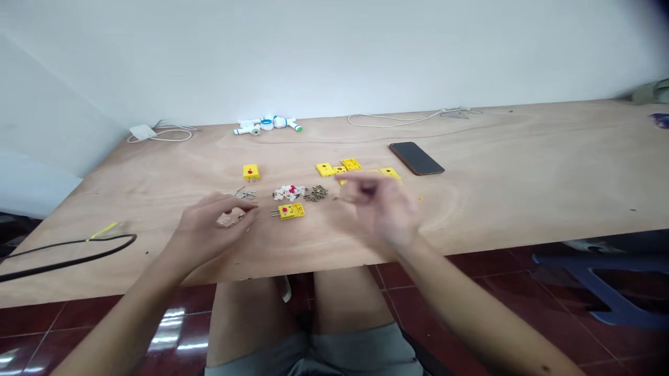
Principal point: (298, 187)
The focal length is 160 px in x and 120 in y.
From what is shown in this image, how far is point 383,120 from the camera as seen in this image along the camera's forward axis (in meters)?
0.577

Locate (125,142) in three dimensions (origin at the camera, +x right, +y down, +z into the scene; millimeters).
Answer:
(-526, -180, 500)

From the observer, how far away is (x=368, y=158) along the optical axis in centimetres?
43.6

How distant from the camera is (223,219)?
32.2cm

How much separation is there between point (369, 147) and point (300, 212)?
1.067 ft

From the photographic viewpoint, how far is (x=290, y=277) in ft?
3.018

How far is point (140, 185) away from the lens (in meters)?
0.395

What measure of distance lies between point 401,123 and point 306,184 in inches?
18.48

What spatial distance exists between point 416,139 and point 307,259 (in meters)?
0.535

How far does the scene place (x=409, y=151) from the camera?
0.444 meters

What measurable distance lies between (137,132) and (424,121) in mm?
926

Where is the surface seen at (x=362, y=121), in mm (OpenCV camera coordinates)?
(225, -304, 574)

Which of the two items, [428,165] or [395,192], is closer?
[395,192]

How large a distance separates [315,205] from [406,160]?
0.292 m

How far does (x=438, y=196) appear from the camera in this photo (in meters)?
0.358

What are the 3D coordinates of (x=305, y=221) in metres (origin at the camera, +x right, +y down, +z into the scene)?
(0.014, 0.089, 0.320)

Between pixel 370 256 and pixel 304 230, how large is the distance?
0.400 feet

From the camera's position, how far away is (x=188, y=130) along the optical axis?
52.5 cm

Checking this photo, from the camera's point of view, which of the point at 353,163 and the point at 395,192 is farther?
the point at 353,163

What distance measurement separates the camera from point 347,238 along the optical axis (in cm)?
29.6
